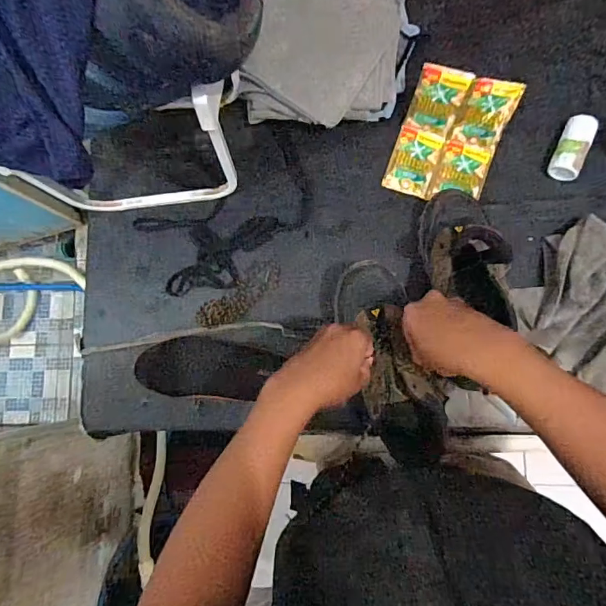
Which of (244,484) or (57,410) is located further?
(57,410)

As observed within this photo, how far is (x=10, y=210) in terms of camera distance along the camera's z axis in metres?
1.32

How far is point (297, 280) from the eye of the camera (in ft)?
2.37

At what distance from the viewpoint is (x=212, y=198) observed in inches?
29.18

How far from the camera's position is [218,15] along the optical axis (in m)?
0.41

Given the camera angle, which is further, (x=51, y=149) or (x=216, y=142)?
(x=216, y=142)

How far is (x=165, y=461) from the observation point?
1383 millimetres

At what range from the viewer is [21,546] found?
0.99 metres

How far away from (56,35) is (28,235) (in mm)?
1215

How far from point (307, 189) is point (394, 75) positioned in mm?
211

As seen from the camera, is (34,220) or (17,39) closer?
(17,39)

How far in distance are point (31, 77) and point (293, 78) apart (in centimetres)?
37.3

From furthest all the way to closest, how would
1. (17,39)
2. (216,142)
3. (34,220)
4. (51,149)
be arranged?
1. (34,220)
2. (216,142)
3. (51,149)
4. (17,39)

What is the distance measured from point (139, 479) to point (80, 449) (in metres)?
0.31

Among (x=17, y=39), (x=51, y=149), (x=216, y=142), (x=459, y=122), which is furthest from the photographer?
(x=459, y=122)

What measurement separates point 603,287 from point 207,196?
1.922 ft

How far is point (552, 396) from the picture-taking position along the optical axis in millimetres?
406

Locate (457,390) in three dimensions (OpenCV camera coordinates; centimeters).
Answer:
(22.1, 12.6, 66.6)

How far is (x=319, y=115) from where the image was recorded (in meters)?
0.68

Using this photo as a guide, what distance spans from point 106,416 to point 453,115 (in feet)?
2.32

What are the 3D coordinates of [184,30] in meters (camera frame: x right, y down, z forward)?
(-0.099, -0.227, 0.388)

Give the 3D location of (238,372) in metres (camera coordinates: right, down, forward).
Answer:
(-0.099, 0.107, 0.719)

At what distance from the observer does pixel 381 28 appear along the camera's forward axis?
678 mm
